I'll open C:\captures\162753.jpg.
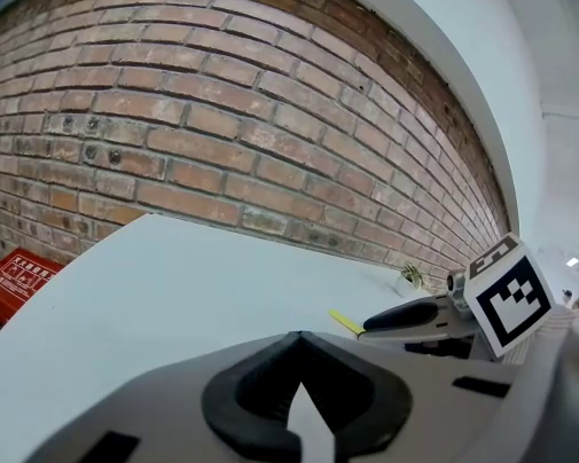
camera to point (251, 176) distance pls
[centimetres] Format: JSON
{"result_cm": 35.7}

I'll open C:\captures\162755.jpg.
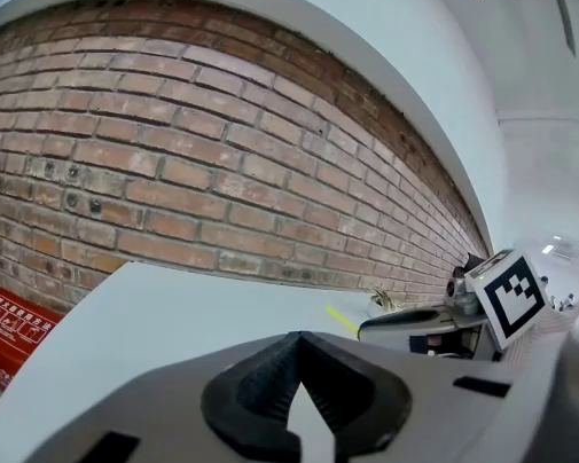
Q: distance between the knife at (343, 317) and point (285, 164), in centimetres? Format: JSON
{"result_cm": 39.5}

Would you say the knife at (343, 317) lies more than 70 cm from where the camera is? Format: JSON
{"result": false}

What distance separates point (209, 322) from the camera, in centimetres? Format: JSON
{"result_cm": 23.2}

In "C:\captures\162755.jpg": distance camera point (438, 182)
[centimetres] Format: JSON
{"result_cm": 70.5}

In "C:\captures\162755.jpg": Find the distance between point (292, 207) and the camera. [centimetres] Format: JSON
{"result_cm": 44.2}

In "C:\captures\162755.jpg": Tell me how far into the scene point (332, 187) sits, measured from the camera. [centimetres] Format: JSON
{"result_cm": 47.5}

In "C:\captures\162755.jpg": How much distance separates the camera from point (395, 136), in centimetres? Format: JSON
{"result_cm": 53.9}

